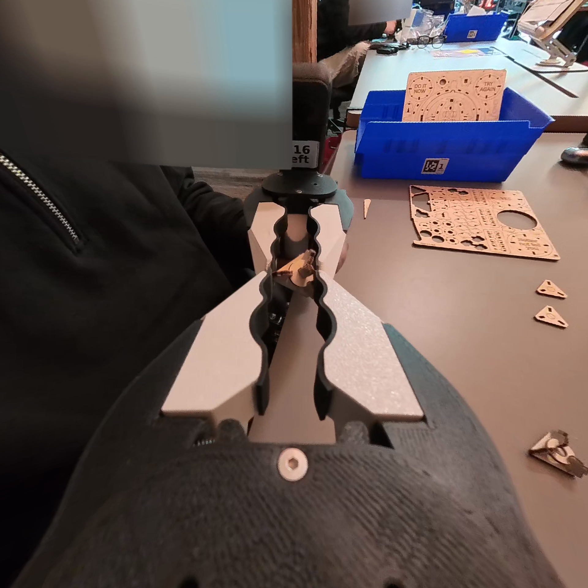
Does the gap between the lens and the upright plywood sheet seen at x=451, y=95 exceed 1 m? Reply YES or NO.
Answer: NO
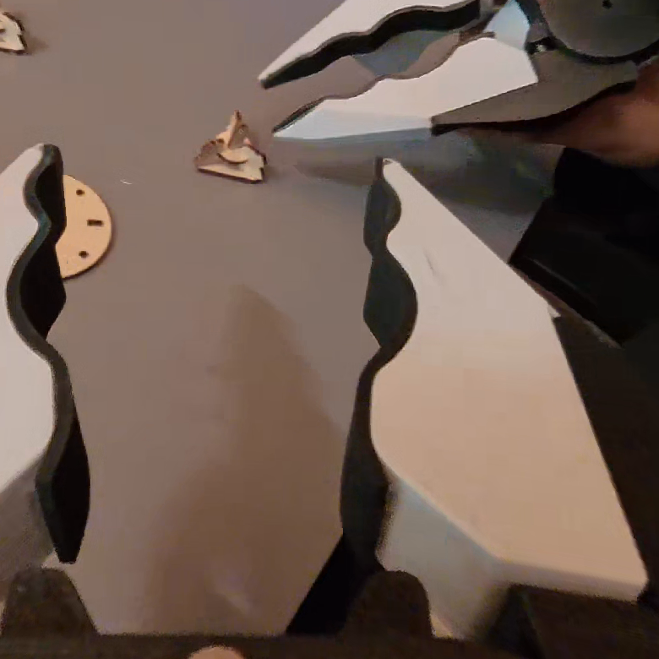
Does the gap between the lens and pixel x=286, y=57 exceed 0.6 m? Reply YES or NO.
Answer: NO
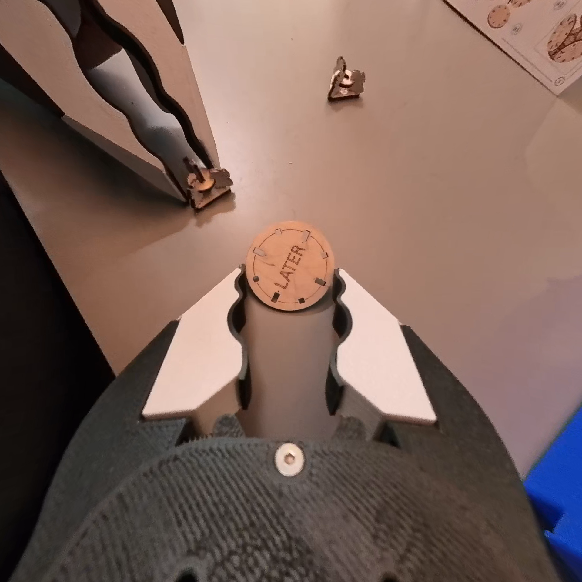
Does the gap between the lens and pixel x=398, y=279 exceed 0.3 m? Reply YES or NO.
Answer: NO
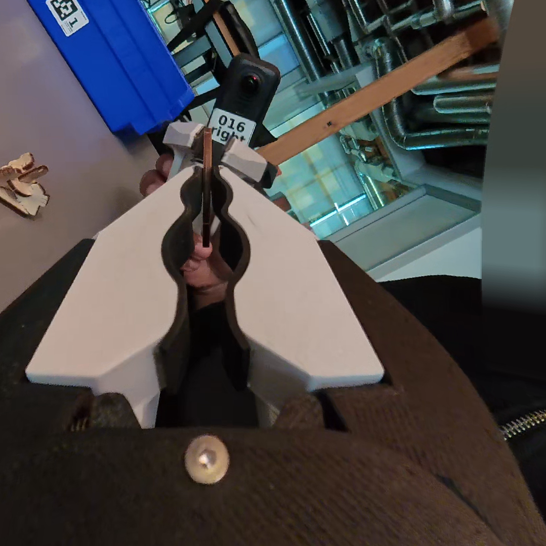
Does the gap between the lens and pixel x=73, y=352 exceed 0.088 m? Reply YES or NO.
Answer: NO
